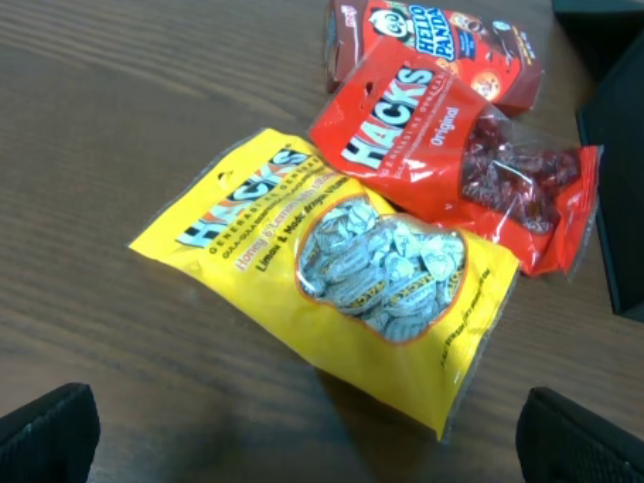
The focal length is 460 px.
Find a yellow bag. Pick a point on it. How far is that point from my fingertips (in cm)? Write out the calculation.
Where the fingertips would meet: at (300, 410), depth ≈ 9.5 cm
Yellow bag: at (375, 289), depth ≈ 18.9 cm
Ahead = object depth − fingertip depth = 18.9 − 9.5 = 9.4 cm
Right of the fingertips ≈ 3.0 cm
Down from the fingertips ≈ -1.6 cm
Straight-line distance = √(ahead² + right² + down²) = √(9.4² + 3.0² + (-1.6)²) = 10.0 cm
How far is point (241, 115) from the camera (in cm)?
29.1
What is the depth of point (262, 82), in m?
0.312
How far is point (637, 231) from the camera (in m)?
0.251
